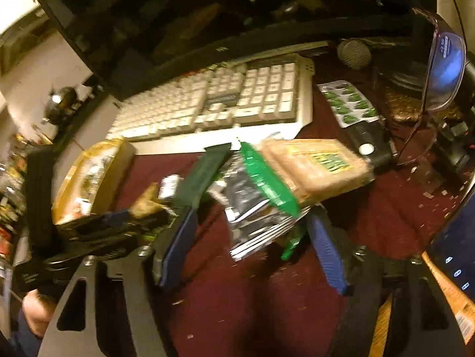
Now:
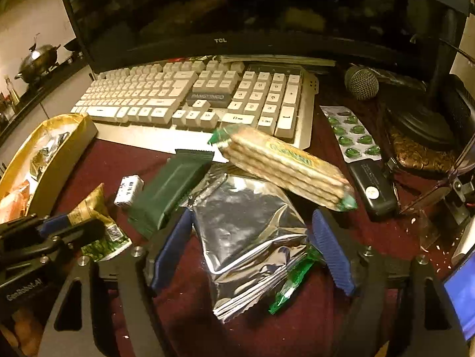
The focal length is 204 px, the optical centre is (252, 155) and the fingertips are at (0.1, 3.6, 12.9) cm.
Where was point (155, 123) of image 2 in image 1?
[183, 131]
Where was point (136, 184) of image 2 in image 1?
[177, 181]
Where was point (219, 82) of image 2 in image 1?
[228, 85]
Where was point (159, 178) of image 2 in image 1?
[193, 172]
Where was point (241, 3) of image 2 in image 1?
[238, 6]
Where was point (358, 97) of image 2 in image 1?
[353, 68]
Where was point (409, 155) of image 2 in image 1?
[403, 109]
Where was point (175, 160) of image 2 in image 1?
[204, 156]
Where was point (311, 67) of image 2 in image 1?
[307, 51]
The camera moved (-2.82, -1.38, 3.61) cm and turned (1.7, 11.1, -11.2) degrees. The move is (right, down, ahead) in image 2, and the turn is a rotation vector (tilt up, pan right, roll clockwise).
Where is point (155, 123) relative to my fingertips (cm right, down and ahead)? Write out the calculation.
Same point in image 1: (183, 131)
Lens distortion: too large to triangulate
Depth ~ 24.2 cm
Right of the camera ~ -12.7 cm
Down from the camera ~ -4.2 cm
From the fingertips = (right, down, depth) - fingertips = (-12.7, -4.2, 24.2) - (0.1, 3.6, 12.9) = (-12.8, -7.8, 11.3) cm
Would the fingertips close on that exact spot? no
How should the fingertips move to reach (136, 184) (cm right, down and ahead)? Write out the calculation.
Same point in image 1: (177, 181)
Lens distortion: too large to triangulate
Depth ~ 16.9 cm
Right of the camera ~ -11.0 cm
Down from the camera ~ 2.7 cm
From the fingertips = (right, down, depth) - fingertips = (-11.0, 2.7, 16.9) - (0.1, 3.6, 12.9) = (-11.1, -0.9, 4.0) cm
Would the fingertips close on that exact spot? no
